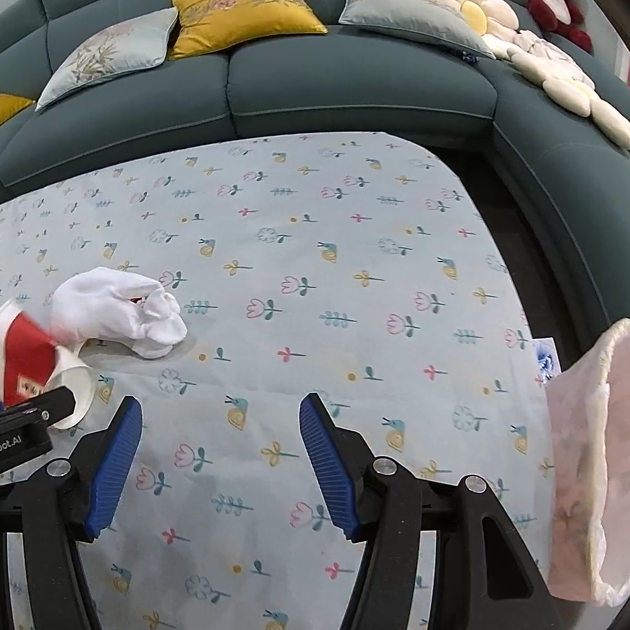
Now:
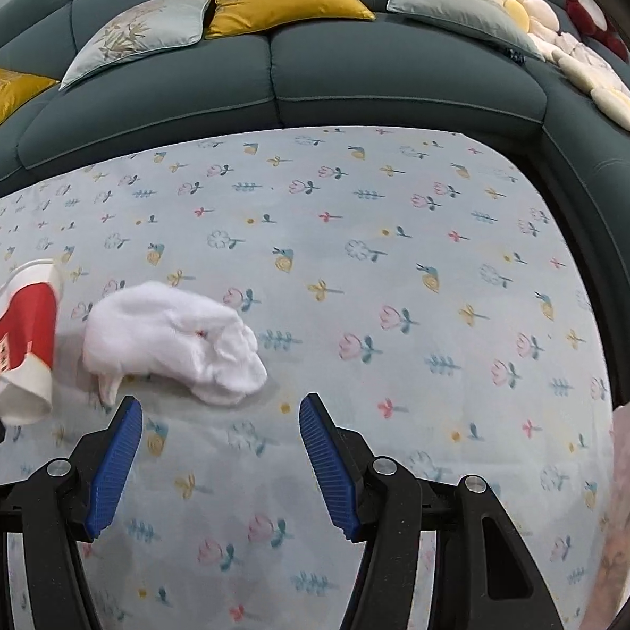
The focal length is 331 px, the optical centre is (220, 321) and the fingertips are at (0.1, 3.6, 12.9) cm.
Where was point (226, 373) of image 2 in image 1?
[154, 328]
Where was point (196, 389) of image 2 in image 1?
[135, 347]
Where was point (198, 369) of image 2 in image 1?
[133, 328]
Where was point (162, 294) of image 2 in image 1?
[107, 274]
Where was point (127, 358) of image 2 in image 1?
[82, 326]
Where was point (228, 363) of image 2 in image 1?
[155, 320]
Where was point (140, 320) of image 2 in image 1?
[91, 295]
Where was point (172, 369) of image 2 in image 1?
[115, 330]
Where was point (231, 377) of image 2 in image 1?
[158, 331]
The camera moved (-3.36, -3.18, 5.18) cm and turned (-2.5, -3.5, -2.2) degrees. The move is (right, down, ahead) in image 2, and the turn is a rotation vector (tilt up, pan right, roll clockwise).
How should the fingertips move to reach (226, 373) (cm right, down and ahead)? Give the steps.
In image 1: (154, 328)
Lens distortion: small
Without the rotation = (154, 328) rotated by (2.5, 3.5, 2.2) degrees = (175, 311)
Parallax in y = 311 - 373 = -62 px
Pixels from centre = 311 - 321 = -10 px
Depth = (focal length · move down - pixels from centre · move ahead) / parallax = (331 · (-3.18) - (-10) · 5.18) / (-62) = (-1052.58 - (-51.8)) / (-62) = -1000.78 / (-62) = 16.1 cm
Right of the camera = (x - centre x) · depth / focal length = (226 - 220) · 16.1 / 331 = 0.3 cm
Down from the camera = (y - centre y) · depth / focal length = (373 - 321) · 16.1 / 331 = 2.5 cm
Offset = (right, down, depth) - fingertips = (0.3, 2.5, 16.1) - (0.1, 3.6, 12.9) = (0.2, -1.1, 3.2) cm
Between the fingers? no
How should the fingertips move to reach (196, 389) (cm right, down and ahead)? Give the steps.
In image 1: (135, 347)
Lens distortion: small
Without the rotation = (135, 347) rotated by (2.5, 3.5, 2.2) degrees = (156, 329)
Parallax in y = 329 - 389 = -60 px
Pixels from centre = 329 - 321 = 8 px
Depth = (focal length · move down - pixels from centre · move ahead) / parallax = (331 · (-3.18) - 8 · 5.18) / (-60) = (-1052.58 - 41.44) / (-60) = -1094.02 / (-60) = 18.2 cm
Right of the camera = (x - centre x) · depth / focal length = (196 - 220) · 18.2 / 331 = -1.3 cm
Down from the camera = (y - centre y) · depth / focal length = (389 - 321) · 18.2 / 331 = 3.7 cm
Offset = (right, down, depth) - fingertips = (-1.3, 3.7, 18.2) - (0.1, 3.6, 12.9) = (-1.4, 0.1, 5.3) cm
Between the fingers? no
